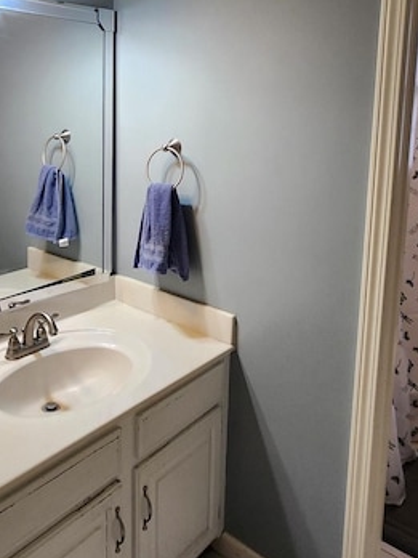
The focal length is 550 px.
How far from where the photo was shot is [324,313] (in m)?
1.59

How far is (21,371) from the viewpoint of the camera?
5.07 ft

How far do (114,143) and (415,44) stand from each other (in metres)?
1.02

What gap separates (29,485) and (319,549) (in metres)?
0.98

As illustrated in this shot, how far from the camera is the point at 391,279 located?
1468 millimetres

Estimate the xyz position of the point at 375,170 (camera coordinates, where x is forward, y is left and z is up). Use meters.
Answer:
(1.39, -0.40, 0.28)

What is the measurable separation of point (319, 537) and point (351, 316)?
69 cm

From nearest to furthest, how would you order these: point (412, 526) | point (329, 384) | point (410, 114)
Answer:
1. point (410, 114)
2. point (329, 384)
3. point (412, 526)

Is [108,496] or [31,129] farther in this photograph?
[31,129]

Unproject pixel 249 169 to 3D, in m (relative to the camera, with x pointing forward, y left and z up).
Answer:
(1.60, -0.11, 0.34)

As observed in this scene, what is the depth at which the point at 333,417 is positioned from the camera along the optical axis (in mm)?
1669

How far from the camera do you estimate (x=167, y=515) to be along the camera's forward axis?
5.55ft

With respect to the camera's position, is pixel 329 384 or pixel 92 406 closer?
pixel 92 406

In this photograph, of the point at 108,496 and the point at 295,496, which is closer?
the point at 108,496

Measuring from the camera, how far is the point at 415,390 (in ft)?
8.83

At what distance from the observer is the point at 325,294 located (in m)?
1.57

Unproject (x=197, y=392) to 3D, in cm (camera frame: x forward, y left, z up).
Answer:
(169, 5, -30)

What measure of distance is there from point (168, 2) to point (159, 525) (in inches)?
60.3

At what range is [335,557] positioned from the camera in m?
1.79

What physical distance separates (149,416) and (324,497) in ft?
1.94

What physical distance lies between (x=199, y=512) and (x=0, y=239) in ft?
3.40

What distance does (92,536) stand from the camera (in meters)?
1.42

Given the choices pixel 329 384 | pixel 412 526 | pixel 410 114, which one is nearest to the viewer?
pixel 410 114
